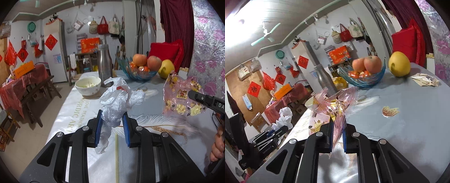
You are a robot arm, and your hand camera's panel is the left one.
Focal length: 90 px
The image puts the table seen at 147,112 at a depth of 266 mm.
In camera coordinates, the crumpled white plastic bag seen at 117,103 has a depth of 116 mm.
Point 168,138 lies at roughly 57 mm from the camera.
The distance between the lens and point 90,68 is 1964 mm.
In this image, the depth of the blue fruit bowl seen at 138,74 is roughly 433 mm.
